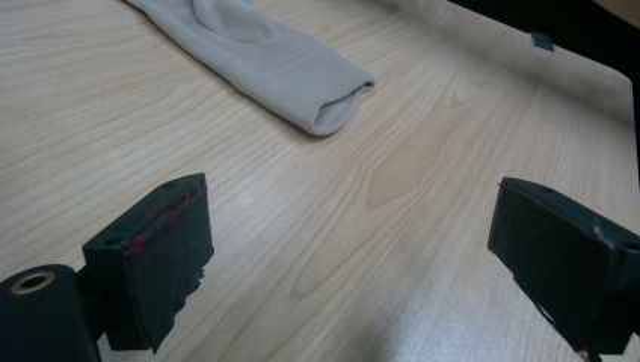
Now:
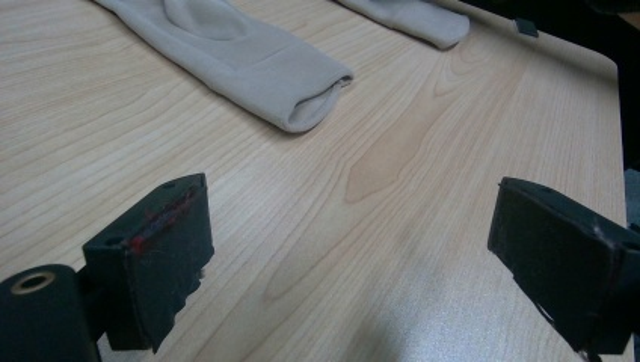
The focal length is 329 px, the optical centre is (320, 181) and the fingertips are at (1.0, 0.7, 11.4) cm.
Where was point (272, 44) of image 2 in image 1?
[297, 48]
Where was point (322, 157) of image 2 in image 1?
[345, 160]
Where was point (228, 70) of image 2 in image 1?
[255, 71]
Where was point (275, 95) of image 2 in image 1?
[300, 98]
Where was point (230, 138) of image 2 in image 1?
[256, 137]
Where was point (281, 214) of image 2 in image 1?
[307, 214]
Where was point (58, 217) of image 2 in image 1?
[94, 208]
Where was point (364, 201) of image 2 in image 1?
[386, 205]
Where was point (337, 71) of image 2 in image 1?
[359, 77]
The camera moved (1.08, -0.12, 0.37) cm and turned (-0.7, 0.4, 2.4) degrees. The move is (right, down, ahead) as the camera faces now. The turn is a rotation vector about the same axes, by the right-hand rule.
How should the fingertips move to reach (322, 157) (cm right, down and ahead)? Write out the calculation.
Same point in image 1: (345, 160)
Lens distortion: small
With the camera's turn undone = (345, 160) rotated by (0.7, -0.4, -2.4) degrees = (342, 155)
Shift in x = 342 - 322 = 20 px
Pixels from centre = 342 - 320 = 22 px
Depth = (focal length * move right - pixels from centre * move ahead) / shift = (329 * 1.08 - 22 * 0.37) / 20 = (355.32 - 8.14) / 20 = 347.18 / 20 = 17.4 cm
Right of the camera = (x - centre x) * depth / focal length = (322 - 320) * 17.4 / 329 = 0.1 cm
Down from the camera = (y - centre y) * depth / focal length = (157 - 181) * 17.4 / 329 = -1.3 cm
Offset = (right, down, depth) - fingertips = (0.1, -1.3, 17.4) - (1.0, 0.7, 11.4) = (-0.9, -2.0, 6.0) cm
Between the fingers? no
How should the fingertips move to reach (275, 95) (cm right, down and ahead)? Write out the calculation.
Same point in image 1: (300, 98)
Lens distortion: small
With the camera's turn undone = (300, 98) rotated by (0.7, -0.4, -2.4) degrees = (294, 95)
Shift in x = 294 - 275 = 19 px
Pixels from centre = 294 - 320 = -26 px
Depth = (focal length * move right - pixels from centre * move ahead) / shift = (329 * 1.08 - (-26) * 0.37) / 19 = (355.32 - (-9.62)) / 19 = 364.94 / 19 = 19.2 cm
Right of the camera = (x - centre x) * depth / focal length = (275 - 320) * 19.2 / 329 = -2.6 cm
Down from the camera = (y - centre y) * depth / focal length = (95 - 181) * 19.2 / 329 = -5.0 cm
Offset = (right, down, depth) - fingertips = (-2.6, -5.0, 19.2) - (1.0, 0.7, 11.4) = (-3.6, -5.7, 7.8) cm
Between the fingers? no
